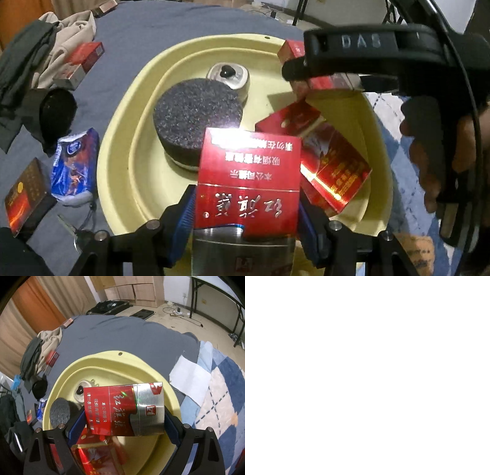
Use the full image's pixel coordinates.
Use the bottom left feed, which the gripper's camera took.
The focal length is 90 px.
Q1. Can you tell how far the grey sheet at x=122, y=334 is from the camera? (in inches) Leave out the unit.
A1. 14.3

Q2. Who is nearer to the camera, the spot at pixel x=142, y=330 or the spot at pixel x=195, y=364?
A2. spot at pixel x=195, y=364

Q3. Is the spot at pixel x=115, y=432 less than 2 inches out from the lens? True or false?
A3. False

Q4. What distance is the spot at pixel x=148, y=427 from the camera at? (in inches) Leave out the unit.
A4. 3.6

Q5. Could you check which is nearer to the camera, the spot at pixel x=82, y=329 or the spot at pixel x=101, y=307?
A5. spot at pixel x=82, y=329

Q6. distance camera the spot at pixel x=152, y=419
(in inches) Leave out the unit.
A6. 3.6

